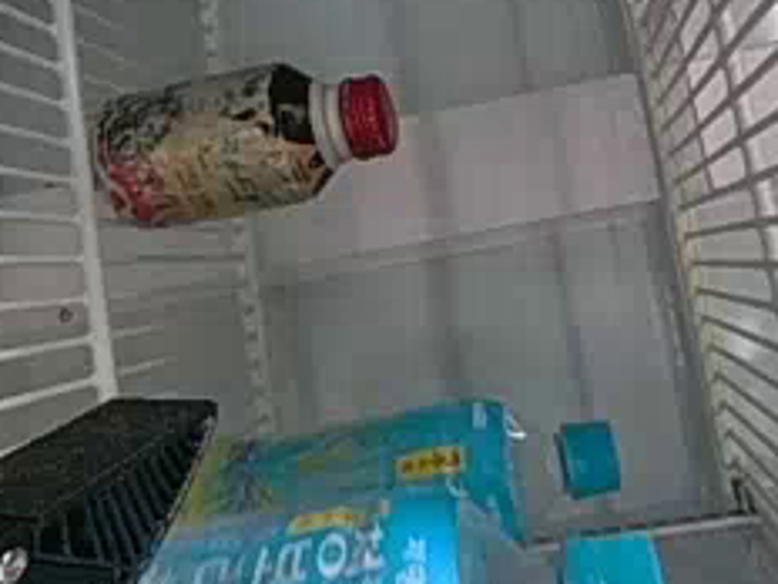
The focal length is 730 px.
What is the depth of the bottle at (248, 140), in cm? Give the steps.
Real span ≈ 13.3 cm
Opposite edges: (97, 171), (393, 111)
Span in the image = √((393 - 97)² + (171 - 111)²) = 302 px
Depth = focal length · real span / span in the image = 730 · 13.3 / 302 = 32.1 cm
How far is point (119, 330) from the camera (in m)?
0.335
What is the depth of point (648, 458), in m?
0.464
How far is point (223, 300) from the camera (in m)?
0.445
